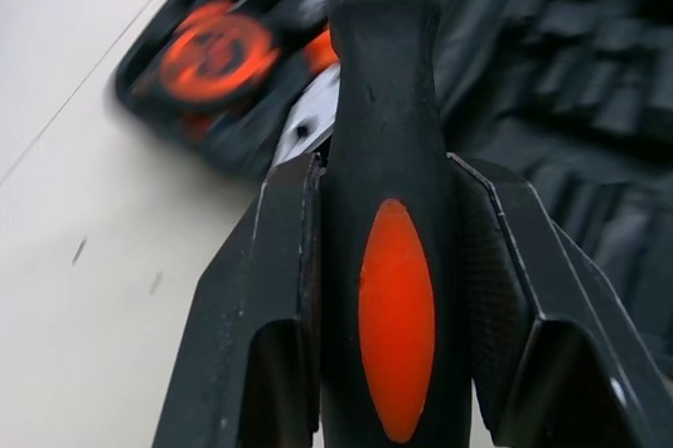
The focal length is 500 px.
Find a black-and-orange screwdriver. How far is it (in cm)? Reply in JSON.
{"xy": [391, 212], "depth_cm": 7.2}
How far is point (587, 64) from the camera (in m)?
0.218
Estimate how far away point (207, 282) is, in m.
0.062
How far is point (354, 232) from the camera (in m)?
0.072
